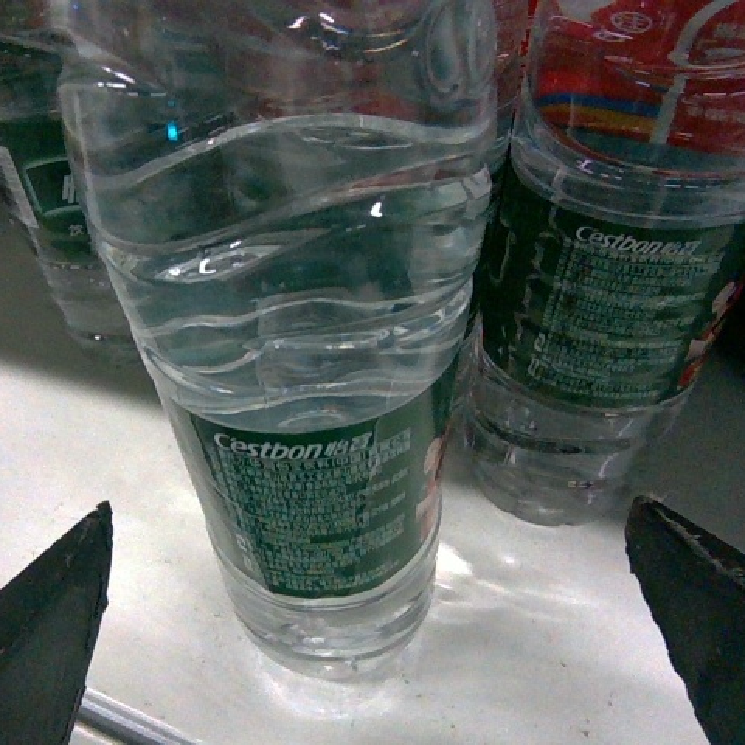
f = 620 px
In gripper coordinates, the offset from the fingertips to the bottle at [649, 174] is 6.2 cm to the right, 4.5 cm up and 5.7 cm forward.
